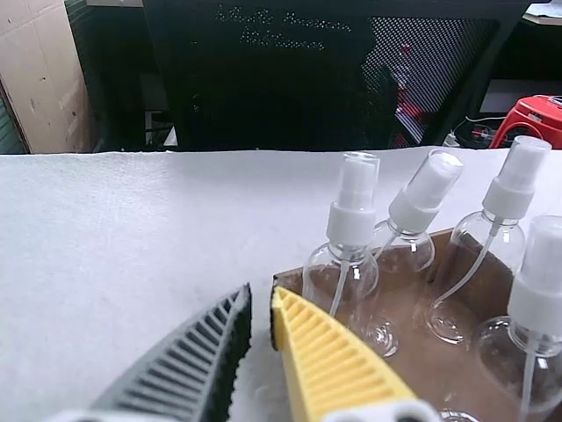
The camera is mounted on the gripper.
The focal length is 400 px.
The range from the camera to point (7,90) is 90 cm.
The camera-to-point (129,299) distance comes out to 31 cm.
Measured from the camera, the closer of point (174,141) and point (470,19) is point (470,19).
